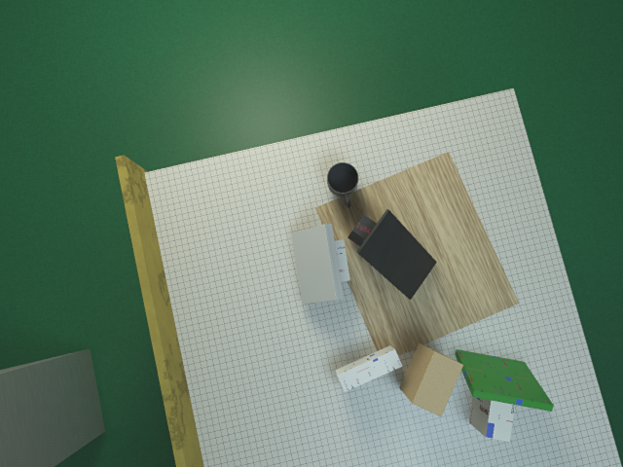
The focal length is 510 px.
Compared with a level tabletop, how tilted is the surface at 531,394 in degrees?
69 deg

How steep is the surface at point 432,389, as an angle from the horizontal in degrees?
0 deg

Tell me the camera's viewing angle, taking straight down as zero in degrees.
6 deg

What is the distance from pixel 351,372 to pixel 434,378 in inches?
7 inches

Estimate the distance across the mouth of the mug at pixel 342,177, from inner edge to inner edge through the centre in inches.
3 inches

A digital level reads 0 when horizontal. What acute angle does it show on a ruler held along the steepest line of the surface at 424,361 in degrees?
89 deg

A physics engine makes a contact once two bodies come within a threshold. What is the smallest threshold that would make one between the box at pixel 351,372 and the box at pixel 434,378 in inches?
1 inch

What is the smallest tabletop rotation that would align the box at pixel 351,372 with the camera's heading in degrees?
69 deg

